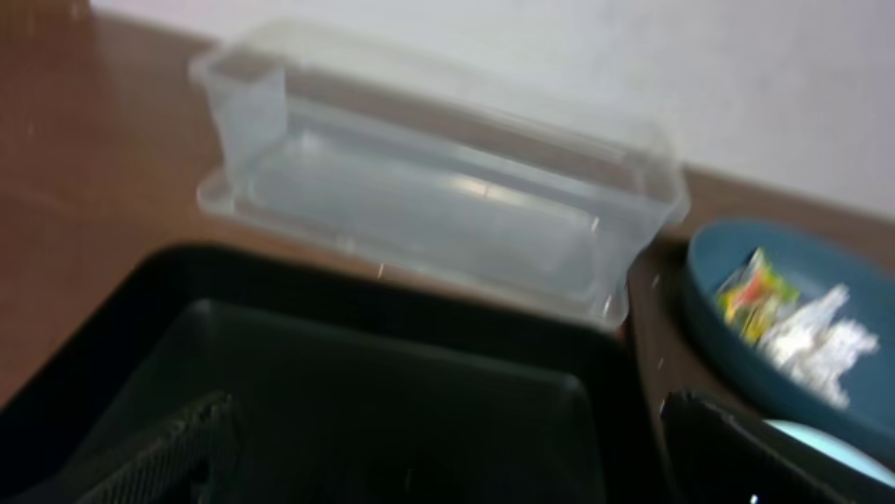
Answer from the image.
Going 70 millimetres along the direction the fingers point: short of the black tray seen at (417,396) still?
(A) Yes
(B) No
A
How much left-right adjustment before the fingers are lined up with the black tray?
18 millimetres left
Say the depth of the bowl seen at (813,263).
(A) 604 millimetres
(B) 385 millimetres
B
